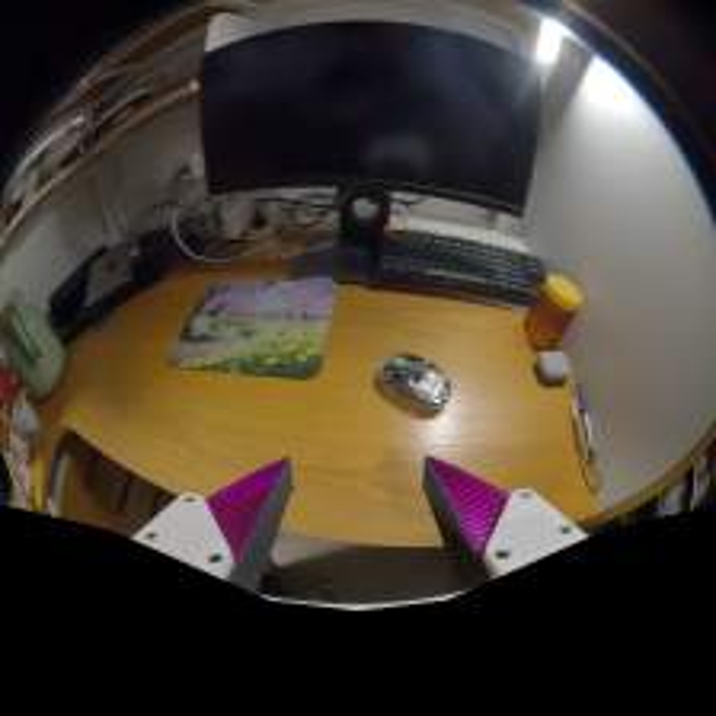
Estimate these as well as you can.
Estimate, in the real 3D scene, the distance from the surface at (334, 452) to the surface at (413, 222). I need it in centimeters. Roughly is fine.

It comes to 50 centimeters.

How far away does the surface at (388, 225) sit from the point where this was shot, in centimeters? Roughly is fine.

It's about 52 centimeters away.

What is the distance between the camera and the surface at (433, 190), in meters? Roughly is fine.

Somewhere near 0.37 meters.

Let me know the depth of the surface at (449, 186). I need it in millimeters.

It's roughly 360 millimeters from the lens.

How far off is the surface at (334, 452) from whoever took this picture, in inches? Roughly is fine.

It's 12 inches away.

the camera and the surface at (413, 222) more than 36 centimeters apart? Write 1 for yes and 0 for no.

1

